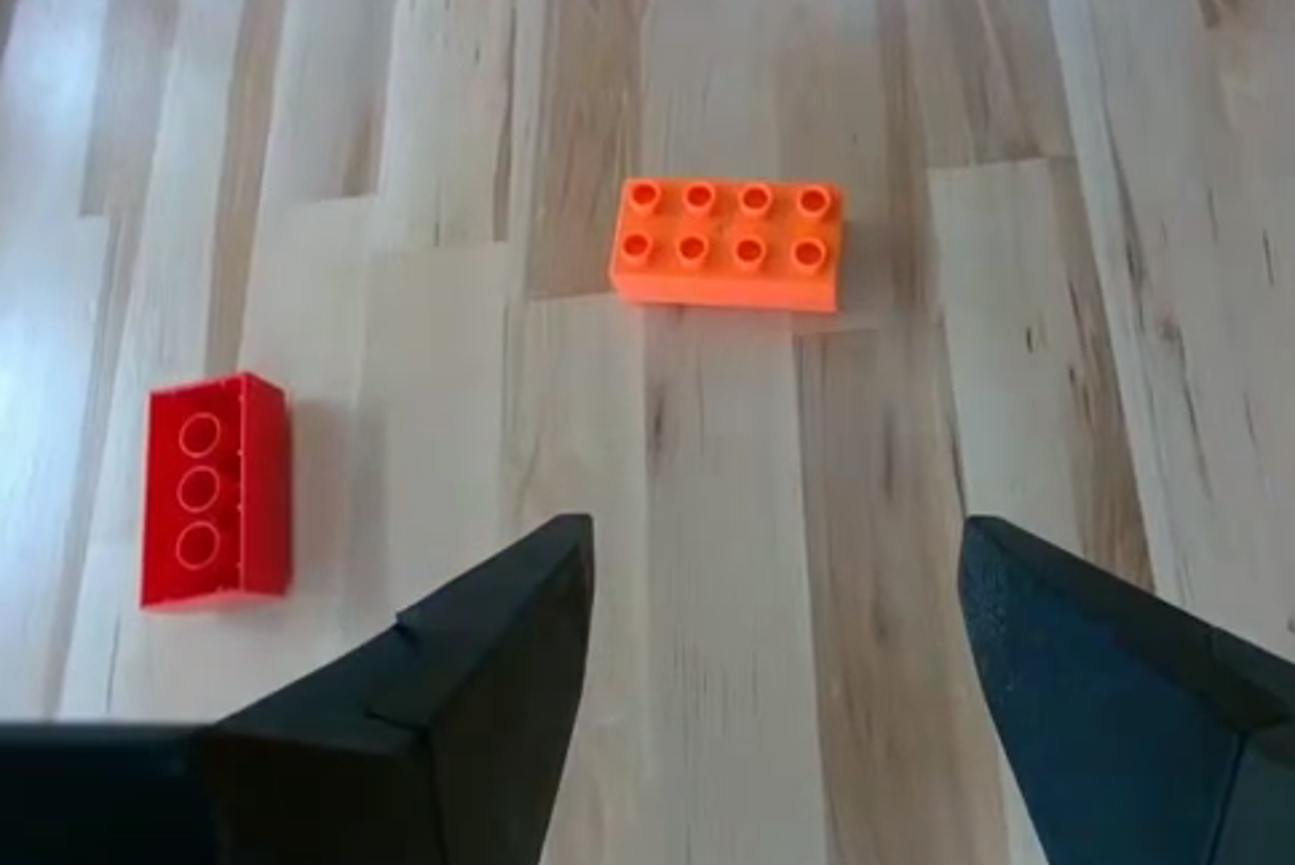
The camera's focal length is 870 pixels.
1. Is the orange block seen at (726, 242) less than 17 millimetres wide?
no
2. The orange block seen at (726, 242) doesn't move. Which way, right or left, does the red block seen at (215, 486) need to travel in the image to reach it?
right
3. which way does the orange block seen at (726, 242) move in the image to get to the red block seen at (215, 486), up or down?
down
